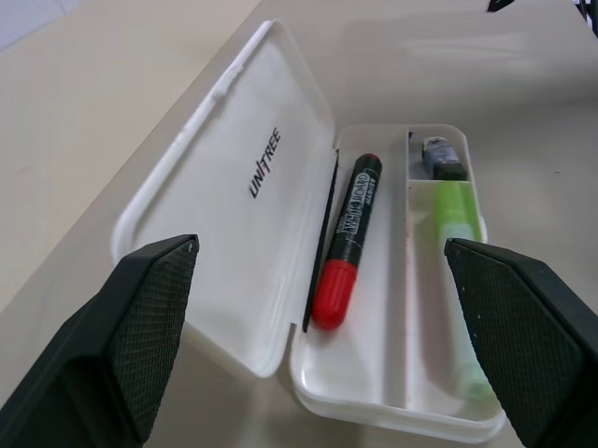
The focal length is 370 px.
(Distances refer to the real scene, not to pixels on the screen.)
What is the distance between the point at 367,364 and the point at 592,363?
0.12m

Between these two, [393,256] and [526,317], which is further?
[393,256]

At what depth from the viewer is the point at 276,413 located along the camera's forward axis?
0.518ft

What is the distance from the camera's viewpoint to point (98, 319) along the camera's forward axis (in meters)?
0.06

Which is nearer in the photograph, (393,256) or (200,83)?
(393,256)

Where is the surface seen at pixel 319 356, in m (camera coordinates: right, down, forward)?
(0.010, 0.061, 0.169)

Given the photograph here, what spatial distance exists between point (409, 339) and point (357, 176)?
104 mm

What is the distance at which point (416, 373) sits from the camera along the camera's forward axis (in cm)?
15.8

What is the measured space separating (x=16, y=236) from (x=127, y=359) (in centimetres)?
27.8

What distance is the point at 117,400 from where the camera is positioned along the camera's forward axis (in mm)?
61

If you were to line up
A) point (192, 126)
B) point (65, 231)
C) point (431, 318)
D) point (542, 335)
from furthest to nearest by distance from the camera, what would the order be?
point (65, 231)
point (431, 318)
point (192, 126)
point (542, 335)

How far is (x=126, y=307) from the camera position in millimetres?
64

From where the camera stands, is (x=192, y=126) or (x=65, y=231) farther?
(x=65, y=231)

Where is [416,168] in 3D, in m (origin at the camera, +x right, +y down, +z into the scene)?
(0.080, -0.038, 0.249)

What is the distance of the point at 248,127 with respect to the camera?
18.3 centimetres

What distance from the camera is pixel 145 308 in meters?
0.07

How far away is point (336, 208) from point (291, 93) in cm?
8.0

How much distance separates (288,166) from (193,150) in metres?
0.08

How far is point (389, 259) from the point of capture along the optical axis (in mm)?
201

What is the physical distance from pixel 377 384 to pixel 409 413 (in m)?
0.03

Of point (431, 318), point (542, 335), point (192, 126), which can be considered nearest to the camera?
point (542, 335)

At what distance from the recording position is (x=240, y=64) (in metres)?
0.18

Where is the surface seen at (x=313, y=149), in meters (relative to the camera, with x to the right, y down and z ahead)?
(0.010, -0.050, 0.248)
